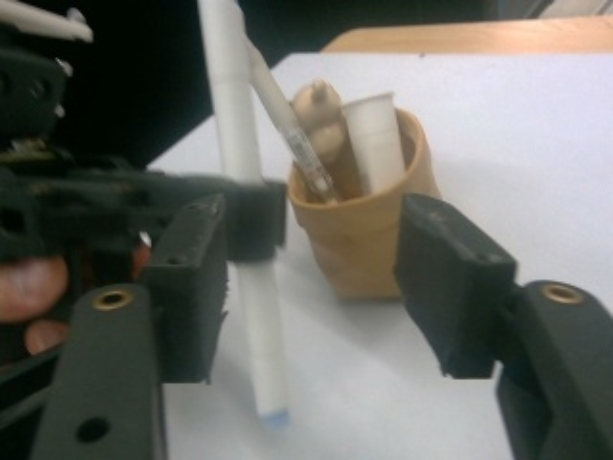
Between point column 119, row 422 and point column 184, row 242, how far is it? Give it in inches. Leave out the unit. 1.5
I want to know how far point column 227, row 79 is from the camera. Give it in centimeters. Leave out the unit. 13.5
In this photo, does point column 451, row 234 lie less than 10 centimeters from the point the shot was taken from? Yes.
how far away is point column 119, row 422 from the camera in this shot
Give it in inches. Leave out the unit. 1.9
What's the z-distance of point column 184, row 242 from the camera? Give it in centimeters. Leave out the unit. 8.0
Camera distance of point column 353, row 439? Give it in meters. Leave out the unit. 0.183
